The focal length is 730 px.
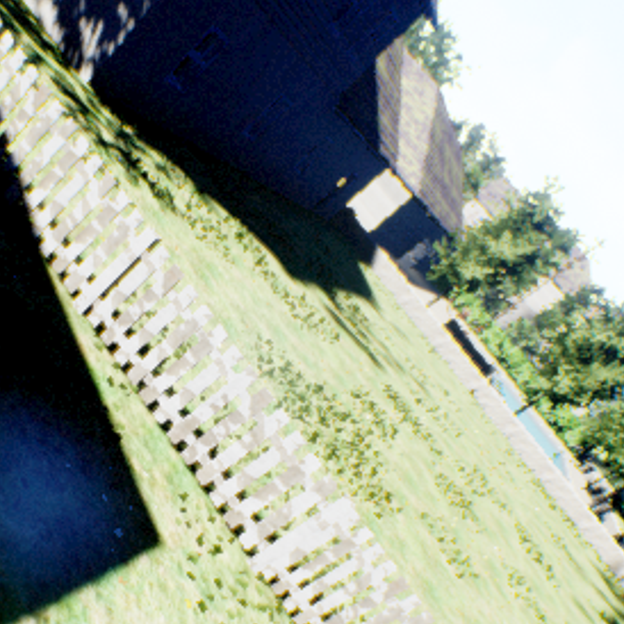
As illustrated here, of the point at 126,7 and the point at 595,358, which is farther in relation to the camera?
the point at 595,358

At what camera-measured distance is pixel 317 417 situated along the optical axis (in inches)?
518

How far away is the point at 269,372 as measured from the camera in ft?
41.0

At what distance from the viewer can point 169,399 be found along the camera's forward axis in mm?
7832

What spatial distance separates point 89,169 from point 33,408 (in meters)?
3.18

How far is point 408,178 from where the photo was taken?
4120 cm

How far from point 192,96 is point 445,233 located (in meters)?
36.3

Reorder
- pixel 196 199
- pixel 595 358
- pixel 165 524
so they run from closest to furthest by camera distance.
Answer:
1. pixel 165 524
2. pixel 196 199
3. pixel 595 358

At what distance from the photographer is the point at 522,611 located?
15.9 metres

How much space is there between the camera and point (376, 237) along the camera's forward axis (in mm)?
43925

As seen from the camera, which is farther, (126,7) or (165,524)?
(126,7)

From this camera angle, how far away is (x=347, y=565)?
285 inches

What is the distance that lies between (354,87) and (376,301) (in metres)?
7.99

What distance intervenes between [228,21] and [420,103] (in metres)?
28.7

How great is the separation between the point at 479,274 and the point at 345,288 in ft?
40.0

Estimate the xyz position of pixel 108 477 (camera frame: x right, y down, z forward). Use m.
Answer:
(-1.89, 1.54, 6.43)

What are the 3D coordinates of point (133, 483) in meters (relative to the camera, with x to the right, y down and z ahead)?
(-1.72, 1.67, 6.70)

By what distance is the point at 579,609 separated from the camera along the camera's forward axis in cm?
2135

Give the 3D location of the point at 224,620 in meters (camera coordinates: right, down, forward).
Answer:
(-0.80, 2.87, 6.41)

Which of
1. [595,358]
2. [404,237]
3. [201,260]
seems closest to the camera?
[201,260]

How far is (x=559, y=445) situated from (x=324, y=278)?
42017 millimetres

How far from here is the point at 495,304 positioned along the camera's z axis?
272 ft
